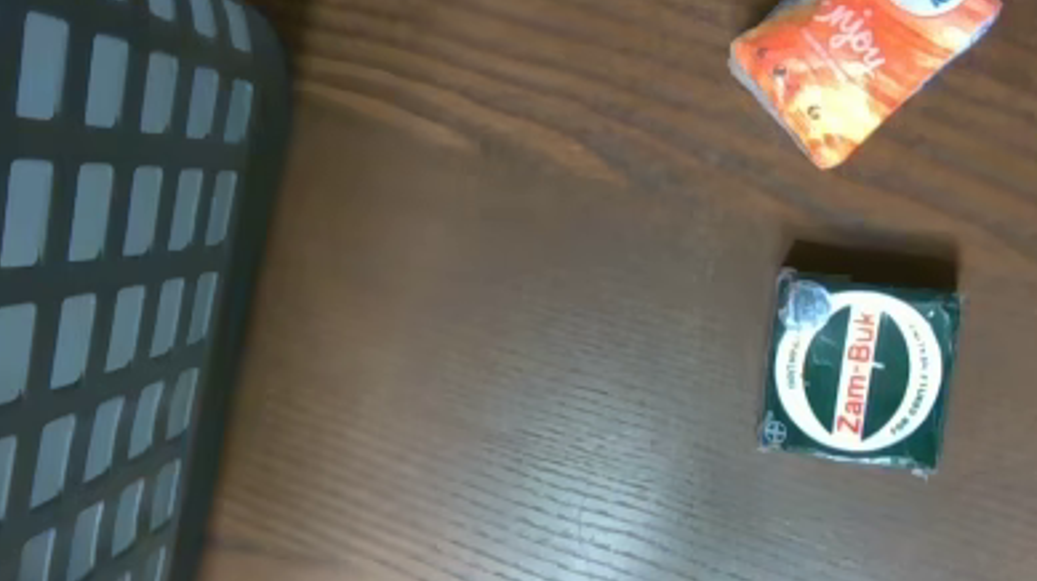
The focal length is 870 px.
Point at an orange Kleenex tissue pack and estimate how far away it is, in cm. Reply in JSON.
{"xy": [889, 11], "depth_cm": 27.0}
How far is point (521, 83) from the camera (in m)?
0.327
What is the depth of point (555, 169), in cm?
32.9
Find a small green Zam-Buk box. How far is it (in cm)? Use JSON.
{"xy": [865, 339], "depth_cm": 29.4}
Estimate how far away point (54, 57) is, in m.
0.203
